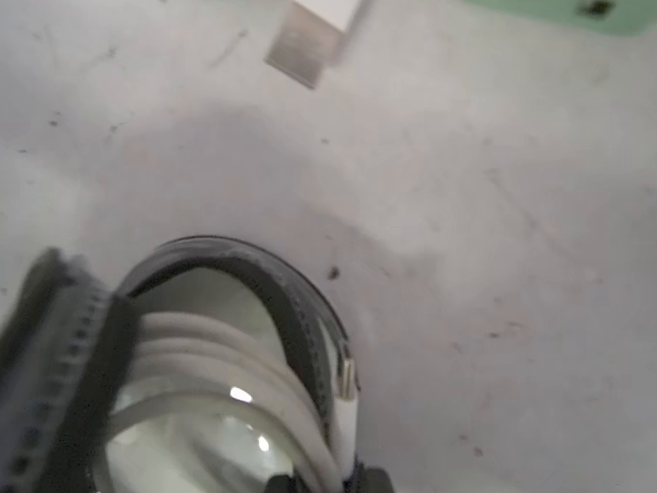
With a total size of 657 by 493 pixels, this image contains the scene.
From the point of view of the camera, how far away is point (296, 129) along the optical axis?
11.7cm

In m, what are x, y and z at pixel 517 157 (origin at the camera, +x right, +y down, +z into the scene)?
(0.041, -0.018, 0.104)

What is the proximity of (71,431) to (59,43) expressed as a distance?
11.1 centimetres

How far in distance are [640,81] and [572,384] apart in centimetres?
6.0

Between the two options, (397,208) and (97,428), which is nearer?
(97,428)

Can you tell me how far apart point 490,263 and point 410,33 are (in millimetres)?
51

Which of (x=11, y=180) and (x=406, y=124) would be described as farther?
(x=11, y=180)

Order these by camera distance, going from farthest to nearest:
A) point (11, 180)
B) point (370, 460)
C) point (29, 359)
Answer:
point (11, 180)
point (370, 460)
point (29, 359)

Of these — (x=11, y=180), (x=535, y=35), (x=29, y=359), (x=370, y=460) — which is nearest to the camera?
(x=29, y=359)

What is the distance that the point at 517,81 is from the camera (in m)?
0.102

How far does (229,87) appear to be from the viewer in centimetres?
12.1

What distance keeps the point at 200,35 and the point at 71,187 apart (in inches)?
2.22

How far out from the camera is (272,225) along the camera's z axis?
122 millimetres

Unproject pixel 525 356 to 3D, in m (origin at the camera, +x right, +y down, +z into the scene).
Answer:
(0.043, 0.022, 0.109)

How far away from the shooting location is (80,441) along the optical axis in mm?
65

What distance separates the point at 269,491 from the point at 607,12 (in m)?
0.099

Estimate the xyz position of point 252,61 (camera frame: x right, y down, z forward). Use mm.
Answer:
(-19, -43, 118)

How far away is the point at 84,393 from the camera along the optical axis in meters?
0.067

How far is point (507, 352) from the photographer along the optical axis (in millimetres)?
110

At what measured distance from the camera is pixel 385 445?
121 millimetres

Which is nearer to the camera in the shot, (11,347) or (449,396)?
(11,347)

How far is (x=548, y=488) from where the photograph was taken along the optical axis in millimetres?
111

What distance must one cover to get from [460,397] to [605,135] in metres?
0.061
